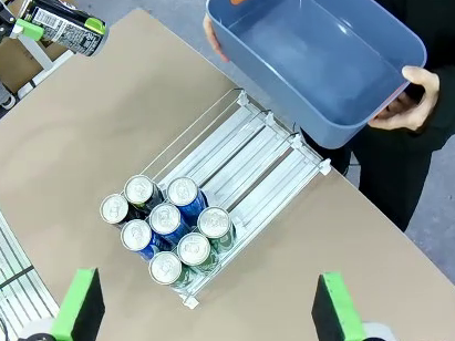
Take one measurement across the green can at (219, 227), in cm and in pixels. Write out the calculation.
True size ≈ 4.5 cm
Edges: (207, 237), (230, 220)
Size in the image = √((230 - 207)² + (237 - 220)²) = 29 px
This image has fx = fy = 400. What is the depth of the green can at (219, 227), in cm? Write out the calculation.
Depth = focal length · true size / size in the image = 400 · 4.5 / 29 = 62.1 cm
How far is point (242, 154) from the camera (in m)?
0.80
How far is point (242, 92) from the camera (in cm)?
83.4
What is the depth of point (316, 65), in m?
0.58
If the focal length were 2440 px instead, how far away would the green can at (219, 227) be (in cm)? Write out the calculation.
Depth = focal length · true size / size in the image = 2440 · 4.5 / 29 = 378.6 cm
